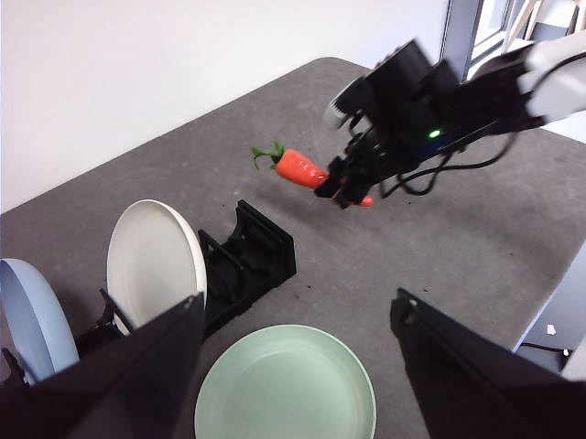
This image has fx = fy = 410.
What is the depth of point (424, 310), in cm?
11.3
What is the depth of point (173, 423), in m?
0.107
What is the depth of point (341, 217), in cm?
69.8
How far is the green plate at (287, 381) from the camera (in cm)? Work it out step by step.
True span ≈ 19.4 cm
Opposite edges: (204, 381), (369, 381)
Span in pixels = 369 - 204 = 165 px
Depth = focal length · true span / span in pixels = 410 · 19.4 / 165 = 48.2 cm
